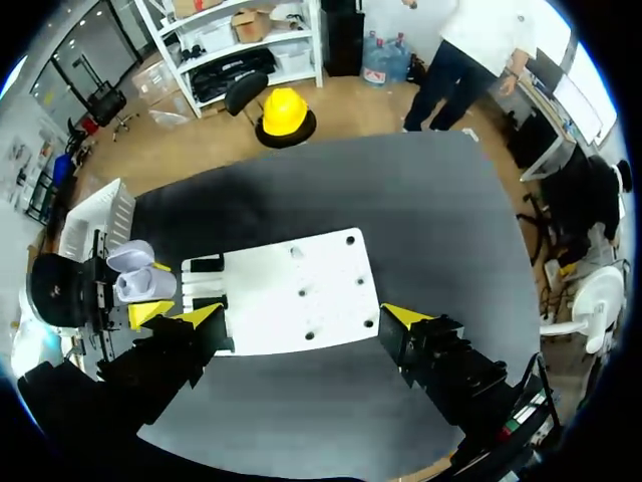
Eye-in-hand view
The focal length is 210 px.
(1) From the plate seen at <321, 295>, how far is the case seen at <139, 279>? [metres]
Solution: 0.23 m
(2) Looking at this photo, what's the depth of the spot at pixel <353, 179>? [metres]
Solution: 0.35 m
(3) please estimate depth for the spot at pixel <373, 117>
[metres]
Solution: 1.38 m
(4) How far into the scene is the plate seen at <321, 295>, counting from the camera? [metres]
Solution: 0.29 m
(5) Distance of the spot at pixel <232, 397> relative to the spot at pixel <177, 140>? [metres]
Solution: 2.00 m
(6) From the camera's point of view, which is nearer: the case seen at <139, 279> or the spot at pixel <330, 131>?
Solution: the case seen at <139, 279>
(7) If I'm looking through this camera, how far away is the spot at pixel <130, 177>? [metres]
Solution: 1.44 m
